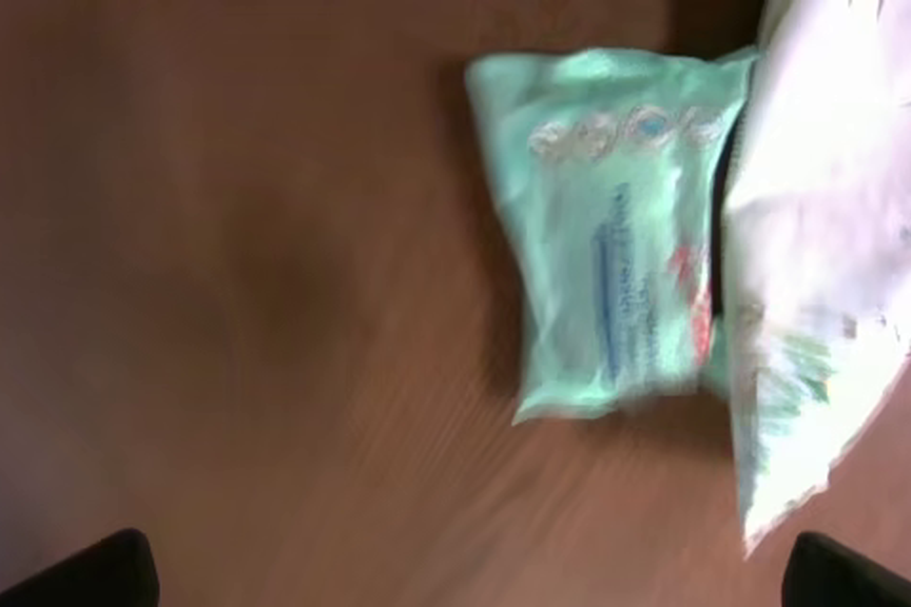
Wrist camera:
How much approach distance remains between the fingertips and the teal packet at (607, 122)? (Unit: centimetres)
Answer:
11.6 centimetres.
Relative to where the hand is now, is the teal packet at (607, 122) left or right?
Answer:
Right.
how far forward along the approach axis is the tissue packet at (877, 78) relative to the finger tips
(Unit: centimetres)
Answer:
10.2 centimetres.
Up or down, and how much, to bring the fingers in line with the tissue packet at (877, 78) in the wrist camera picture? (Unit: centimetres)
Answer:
6.7 centimetres up.
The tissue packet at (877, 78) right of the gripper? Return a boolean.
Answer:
True
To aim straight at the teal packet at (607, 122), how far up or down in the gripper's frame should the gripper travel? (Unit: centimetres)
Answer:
5.5 centimetres up.
